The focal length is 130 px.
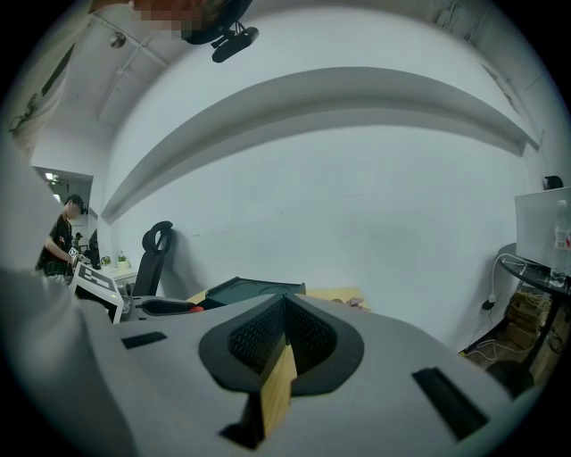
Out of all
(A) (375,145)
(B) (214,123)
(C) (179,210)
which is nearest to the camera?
(A) (375,145)

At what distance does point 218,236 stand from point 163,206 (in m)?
0.508

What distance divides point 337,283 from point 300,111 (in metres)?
0.701

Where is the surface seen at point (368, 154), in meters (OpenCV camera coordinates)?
(0.298, -0.264, 0.410)

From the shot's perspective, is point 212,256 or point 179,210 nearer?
point 212,256

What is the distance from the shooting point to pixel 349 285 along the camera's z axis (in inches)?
17.04

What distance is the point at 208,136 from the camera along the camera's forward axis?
561 mm

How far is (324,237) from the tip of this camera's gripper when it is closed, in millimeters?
374

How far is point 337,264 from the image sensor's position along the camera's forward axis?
1.452 ft

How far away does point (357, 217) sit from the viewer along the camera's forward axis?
16.75 inches

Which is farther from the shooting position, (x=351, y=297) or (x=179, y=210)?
(x=179, y=210)

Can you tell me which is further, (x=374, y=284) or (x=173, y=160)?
(x=173, y=160)

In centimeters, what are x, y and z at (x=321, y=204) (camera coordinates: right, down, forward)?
(12.4, -7.9, 45.3)

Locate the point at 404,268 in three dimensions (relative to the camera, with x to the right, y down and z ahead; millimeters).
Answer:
(430, 147, 384)

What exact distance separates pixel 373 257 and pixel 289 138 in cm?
54.2

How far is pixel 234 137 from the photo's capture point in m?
0.537

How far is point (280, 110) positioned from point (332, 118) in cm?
22.8

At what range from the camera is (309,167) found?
0.461 m

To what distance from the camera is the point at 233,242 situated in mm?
539

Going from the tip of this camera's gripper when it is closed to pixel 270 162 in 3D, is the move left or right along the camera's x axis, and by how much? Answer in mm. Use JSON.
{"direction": "left", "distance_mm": 52}

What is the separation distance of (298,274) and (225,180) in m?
0.495

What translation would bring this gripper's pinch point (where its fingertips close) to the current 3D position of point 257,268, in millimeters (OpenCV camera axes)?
(-105, 107, 407)

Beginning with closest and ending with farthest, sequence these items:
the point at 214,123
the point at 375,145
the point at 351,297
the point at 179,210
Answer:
1. the point at 351,297
2. the point at 375,145
3. the point at 214,123
4. the point at 179,210

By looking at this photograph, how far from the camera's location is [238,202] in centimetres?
53.0

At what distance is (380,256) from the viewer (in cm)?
40.7

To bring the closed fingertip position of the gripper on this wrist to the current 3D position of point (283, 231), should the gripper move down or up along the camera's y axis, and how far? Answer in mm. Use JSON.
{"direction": "up", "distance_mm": 39}

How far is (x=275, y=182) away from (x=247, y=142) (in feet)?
0.791
